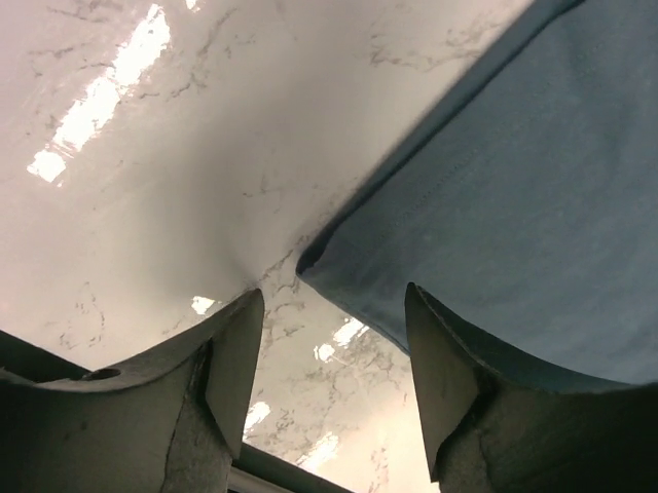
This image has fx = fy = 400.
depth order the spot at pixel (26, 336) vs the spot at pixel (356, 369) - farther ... the spot at pixel (356, 369)
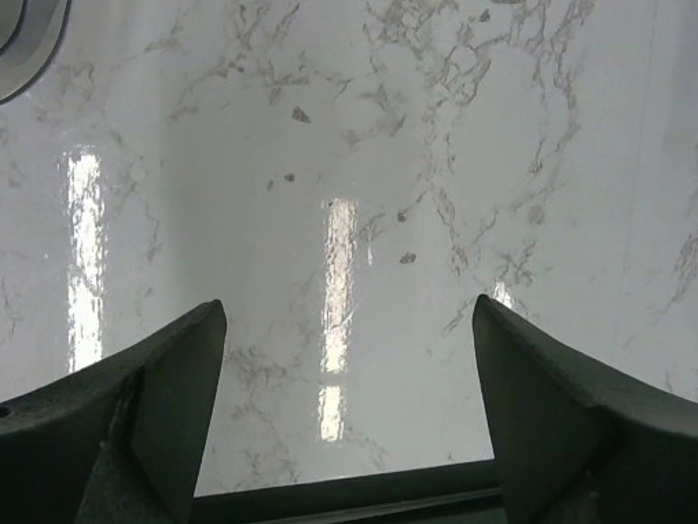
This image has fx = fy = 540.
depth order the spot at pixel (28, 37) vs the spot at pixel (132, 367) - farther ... the spot at pixel (28, 37)
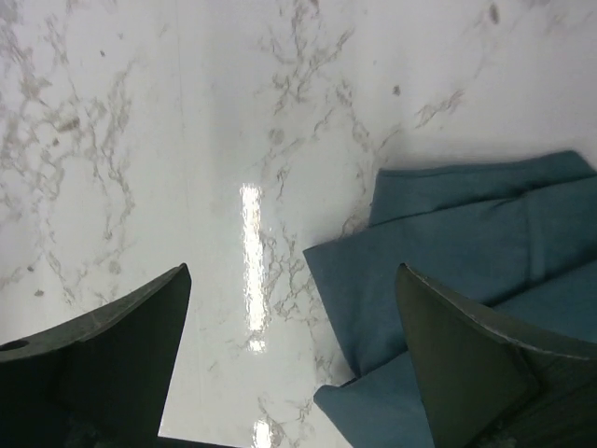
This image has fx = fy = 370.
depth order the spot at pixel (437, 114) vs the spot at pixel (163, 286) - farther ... the spot at pixel (437, 114)
